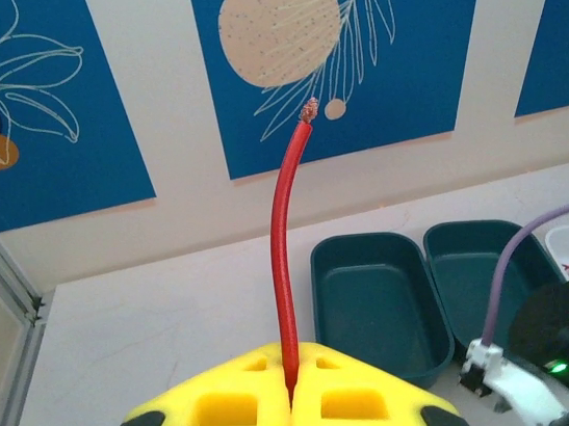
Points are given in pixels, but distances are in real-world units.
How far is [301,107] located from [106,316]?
1.482 feet

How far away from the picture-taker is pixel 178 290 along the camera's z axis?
67.6cm

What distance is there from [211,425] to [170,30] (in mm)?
554

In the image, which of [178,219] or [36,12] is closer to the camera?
[36,12]

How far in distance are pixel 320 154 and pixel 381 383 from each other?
25.36 inches

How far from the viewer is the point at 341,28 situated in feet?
1.915

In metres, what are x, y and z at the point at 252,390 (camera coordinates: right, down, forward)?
(-0.006, 0.031, 0.071)

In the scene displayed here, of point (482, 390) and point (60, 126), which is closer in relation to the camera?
point (482, 390)

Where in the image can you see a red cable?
[283, 224]

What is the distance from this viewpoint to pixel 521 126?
0.772 metres

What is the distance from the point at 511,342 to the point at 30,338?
69.8 centimetres

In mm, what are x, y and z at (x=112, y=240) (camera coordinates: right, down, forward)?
(-292, 47, 696)

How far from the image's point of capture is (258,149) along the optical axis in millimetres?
665

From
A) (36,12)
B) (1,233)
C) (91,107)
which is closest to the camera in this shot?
(36,12)

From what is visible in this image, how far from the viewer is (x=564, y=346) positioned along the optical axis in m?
0.230

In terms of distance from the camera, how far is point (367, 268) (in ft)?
2.182

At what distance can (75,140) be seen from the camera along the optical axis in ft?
1.914

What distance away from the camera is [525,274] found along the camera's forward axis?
2.003 feet
